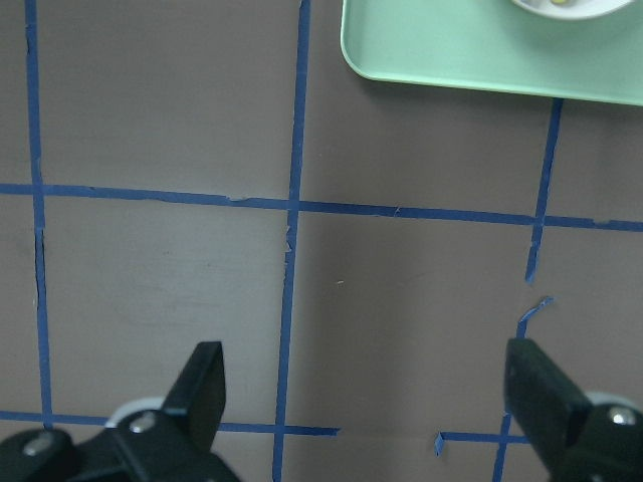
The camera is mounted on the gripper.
sideways alignment to the rectangular mint-green tray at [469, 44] (centimeters): right: 10.7
gripper advance needed to reach the rectangular mint-green tray (centimeters): 30.0
hand-cam up/down offset from the gripper axis to the rectangular mint-green tray (centimeters): up: 15.5
